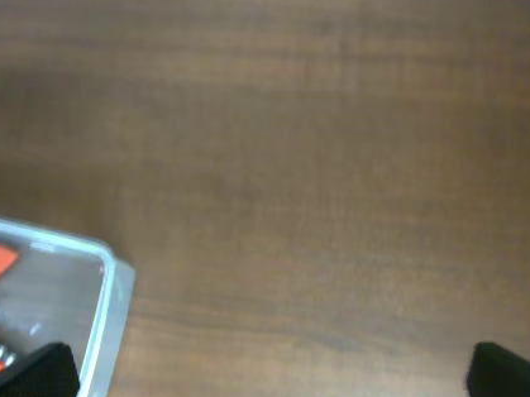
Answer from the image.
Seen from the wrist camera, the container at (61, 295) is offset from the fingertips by 0.210 metres left.
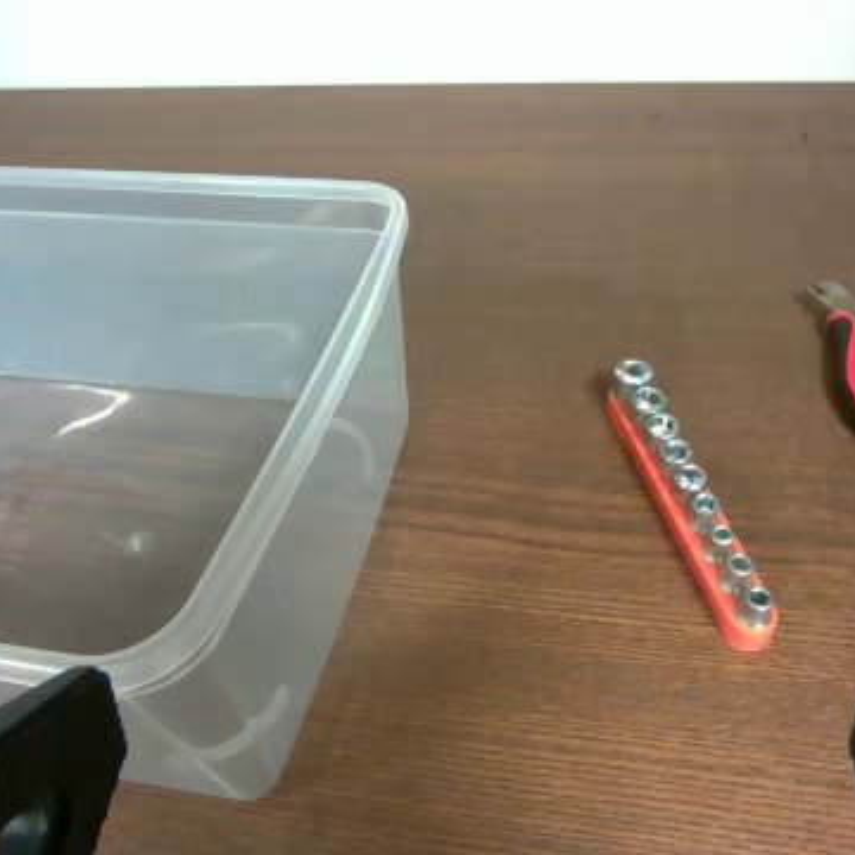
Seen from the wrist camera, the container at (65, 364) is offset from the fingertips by 0.192 metres left.
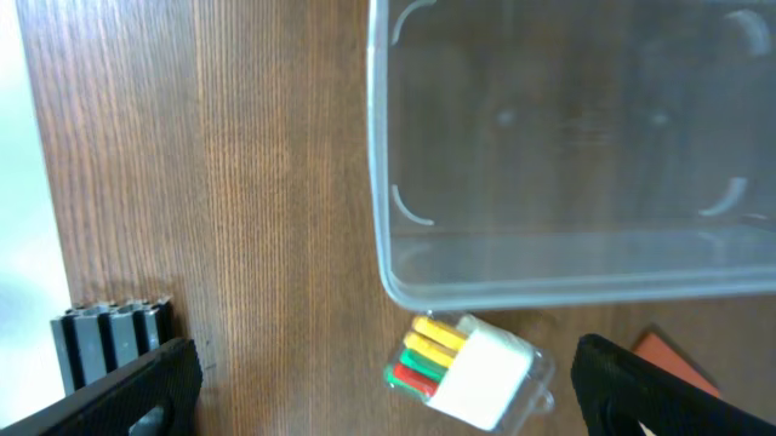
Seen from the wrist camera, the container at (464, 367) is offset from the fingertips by 0.052 metres right.
